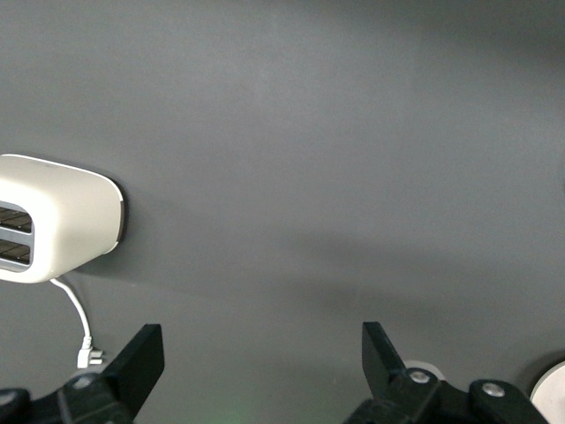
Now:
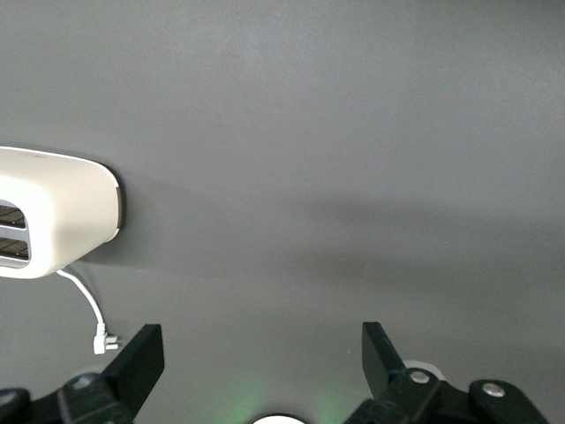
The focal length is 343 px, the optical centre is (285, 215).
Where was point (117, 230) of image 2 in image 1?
[117, 243]
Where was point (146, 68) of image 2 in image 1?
[162, 93]
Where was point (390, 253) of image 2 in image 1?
[380, 285]
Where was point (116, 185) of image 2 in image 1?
[121, 198]
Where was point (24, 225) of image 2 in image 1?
[30, 230]
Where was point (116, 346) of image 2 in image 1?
[101, 361]
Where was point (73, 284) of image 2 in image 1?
[65, 295]
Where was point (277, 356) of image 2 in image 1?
[263, 382]
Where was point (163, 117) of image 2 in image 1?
[173, 139]
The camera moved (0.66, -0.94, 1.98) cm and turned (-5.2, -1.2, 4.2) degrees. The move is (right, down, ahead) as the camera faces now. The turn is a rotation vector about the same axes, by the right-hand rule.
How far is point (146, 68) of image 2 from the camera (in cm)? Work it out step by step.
Match in image 1: (162, 93)
Lens distortion: small
With the camera's turn undone = (162, 93) rotated by (5.2, 1.2, -4.2) degrees = (156, 67)
Disparity in x = 156 - 146 = 10 px
Pixels from centre = 156 - 285 = -129 px
Depth = (focal length * move right - pixels from centre * move ahead) / disparity = (343 * 0.66 - (-129) * 1.98) / 10 = (226.38 - (-255.42)) / 10 = 481.8 / 10 = 48.2 cm
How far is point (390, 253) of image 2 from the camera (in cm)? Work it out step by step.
Match in image 1: (380, 285)
Lens distortion: small
With the camera's turn undone = (380, 285) rotated by (5.2, 1.2, -4.2) degrees = (390, 246)
Disparity in y = 246 - 253 = -7 px, too small to triangulate
Depth by eye: about 54.0 cm
